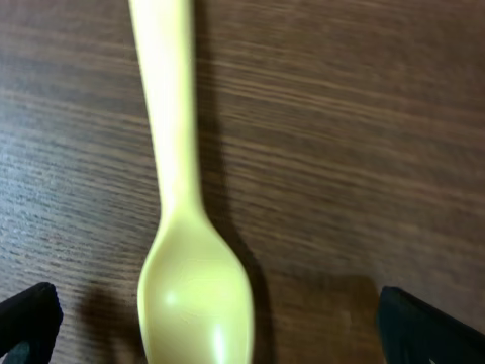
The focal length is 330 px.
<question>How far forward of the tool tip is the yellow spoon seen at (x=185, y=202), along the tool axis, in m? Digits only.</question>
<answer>0.020</answer>
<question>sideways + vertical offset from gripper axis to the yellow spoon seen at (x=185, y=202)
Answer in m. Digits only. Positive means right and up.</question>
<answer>-0.010, 0.021</answer>
